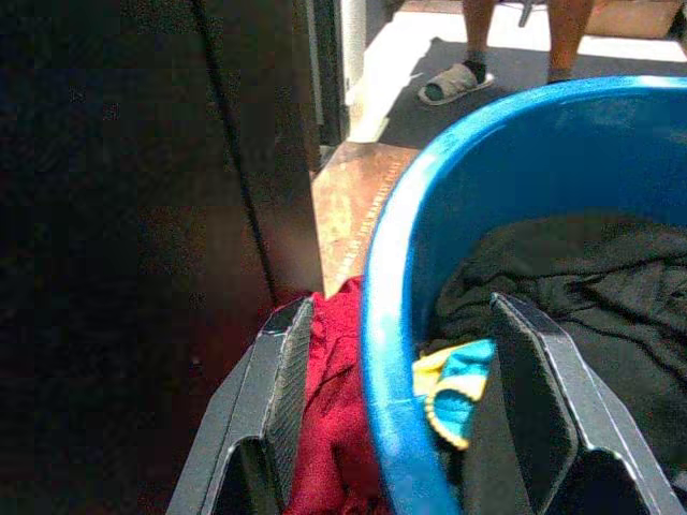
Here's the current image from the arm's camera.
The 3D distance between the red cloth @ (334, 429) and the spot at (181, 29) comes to 23 centimetres.
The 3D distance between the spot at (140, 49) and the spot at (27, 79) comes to 5 centimetres.
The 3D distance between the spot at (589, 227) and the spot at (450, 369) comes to 12 centimetres.
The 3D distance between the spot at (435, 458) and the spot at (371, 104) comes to 122 centimetres.
